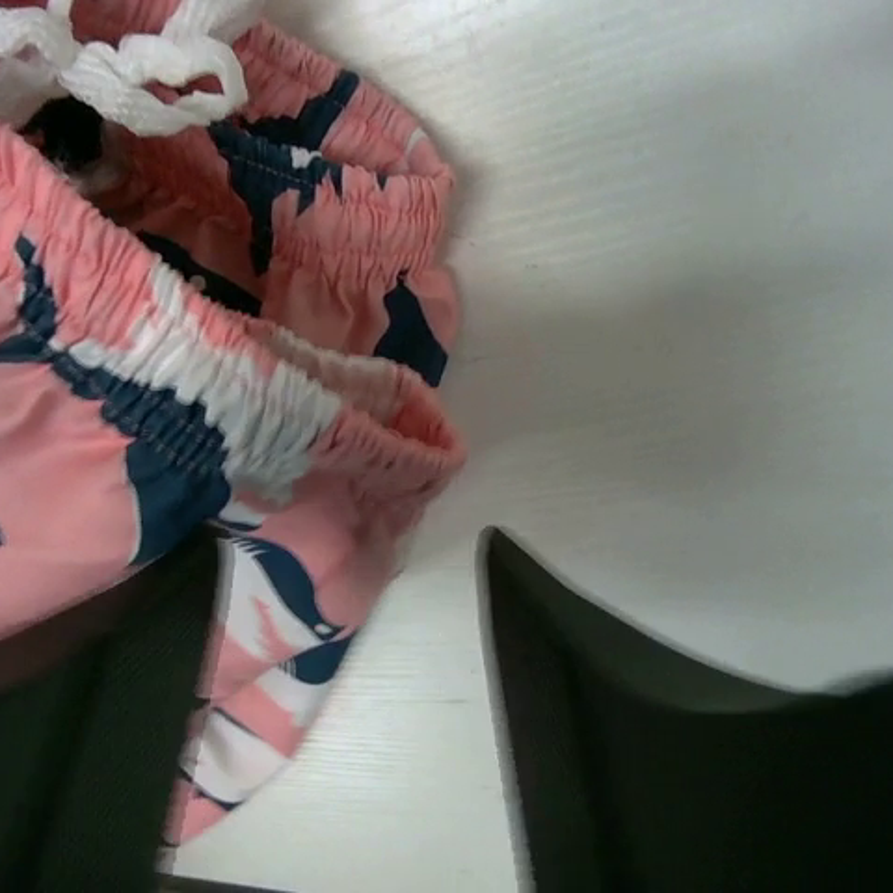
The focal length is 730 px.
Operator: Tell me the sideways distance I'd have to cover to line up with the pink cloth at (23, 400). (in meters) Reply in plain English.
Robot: Seen from the wrist camera, the pink cloth at (23, 400) is offset from the fingertips by 0.051 m left.
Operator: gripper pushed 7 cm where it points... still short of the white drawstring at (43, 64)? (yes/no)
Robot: No
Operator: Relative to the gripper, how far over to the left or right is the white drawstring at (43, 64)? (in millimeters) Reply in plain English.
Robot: The left/right gap between the gripper fingers and the white drawstring at (43, 64) measures 53 mm left.
